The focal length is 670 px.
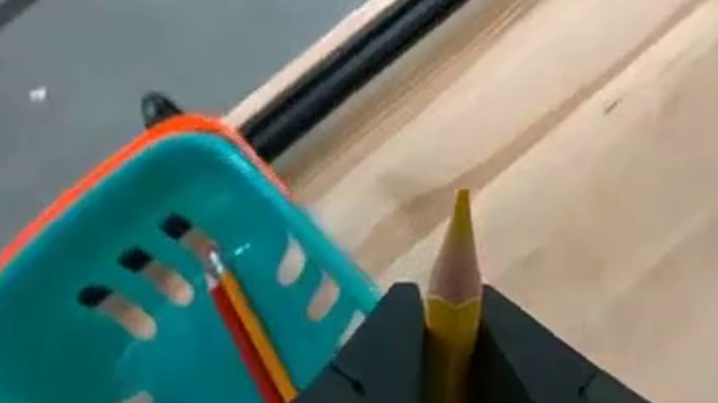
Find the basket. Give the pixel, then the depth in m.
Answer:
(40, 321), 0.321 m

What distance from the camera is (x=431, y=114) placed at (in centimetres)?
38.1

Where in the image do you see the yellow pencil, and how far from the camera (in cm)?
(449, 342), 9.0 cm

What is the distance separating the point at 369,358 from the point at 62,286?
28.6cm

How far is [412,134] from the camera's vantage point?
0.379 m

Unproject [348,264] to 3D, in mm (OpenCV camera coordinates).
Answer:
(-4, 24, 261)

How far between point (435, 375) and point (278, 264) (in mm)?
280

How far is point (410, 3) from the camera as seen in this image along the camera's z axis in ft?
1.291

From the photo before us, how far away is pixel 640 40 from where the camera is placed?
1.198 feet

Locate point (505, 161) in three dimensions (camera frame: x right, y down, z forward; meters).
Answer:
(0.080, -0.022, 0.360)

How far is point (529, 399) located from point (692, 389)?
0.277m

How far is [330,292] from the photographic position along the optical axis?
355 millimetres

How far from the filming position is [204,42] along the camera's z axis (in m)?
1.550

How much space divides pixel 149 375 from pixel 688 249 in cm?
28.6

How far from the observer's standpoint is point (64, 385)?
331mm

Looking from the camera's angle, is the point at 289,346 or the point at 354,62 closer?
the point at 289,346

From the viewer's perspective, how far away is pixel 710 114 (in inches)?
13.45

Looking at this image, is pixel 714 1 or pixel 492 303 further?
pixel 714 1
